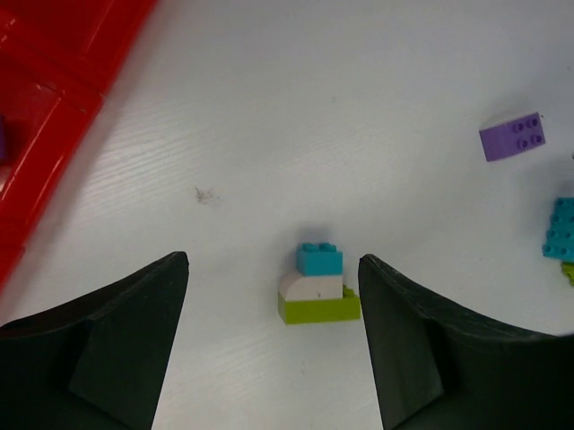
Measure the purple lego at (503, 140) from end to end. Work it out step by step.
Real size ≈ 5.6 cm
Edge pixels: (483, 147), (542, 128)
Size in pixels = sqrt((542 - 483)^2 + (147 - 128)^2) = 62 px
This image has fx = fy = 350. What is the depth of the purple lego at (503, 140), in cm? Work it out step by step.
Distance from the camera = focal length * real size / size in pixels = 350 * 5.6 / 62 = 31.6 cm
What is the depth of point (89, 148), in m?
0.272
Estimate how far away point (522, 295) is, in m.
0.353
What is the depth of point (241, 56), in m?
0.291
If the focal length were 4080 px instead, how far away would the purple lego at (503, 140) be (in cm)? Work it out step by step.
Distance from the camera = focal length * real size / size in pixels = 4080 * 5.6 / 62 = 368.5 cm
